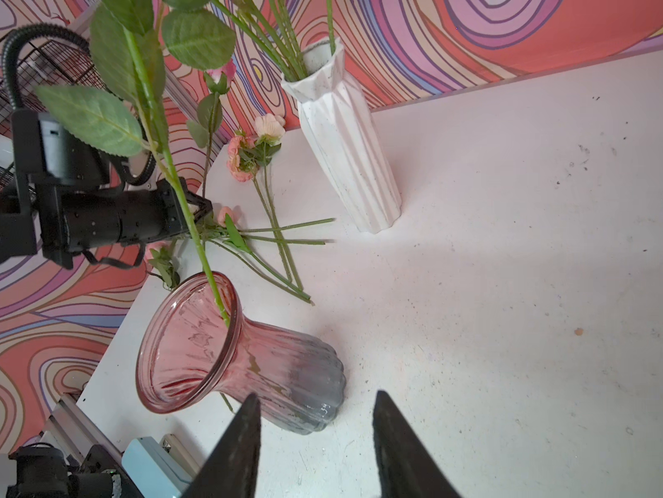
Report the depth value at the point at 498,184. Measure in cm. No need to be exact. 40 centimetres.
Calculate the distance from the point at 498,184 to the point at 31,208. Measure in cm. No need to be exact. 53 centimetres.
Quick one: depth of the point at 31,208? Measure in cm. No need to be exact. 23 centimetres.
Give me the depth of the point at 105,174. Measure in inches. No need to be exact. 10 inches.
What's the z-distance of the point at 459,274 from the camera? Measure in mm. 360 millimetres.
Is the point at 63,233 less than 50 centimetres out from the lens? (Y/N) Y.
